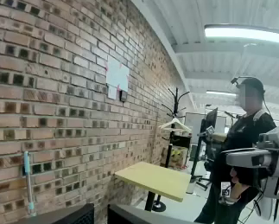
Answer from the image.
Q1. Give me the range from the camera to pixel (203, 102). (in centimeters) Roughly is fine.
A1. Roughly 445 cm from the viewpoint.

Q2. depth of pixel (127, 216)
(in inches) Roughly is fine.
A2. Pixel (127, 216) sits about 3 in away.

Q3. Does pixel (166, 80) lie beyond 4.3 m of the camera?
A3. no

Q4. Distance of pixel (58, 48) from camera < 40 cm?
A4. no

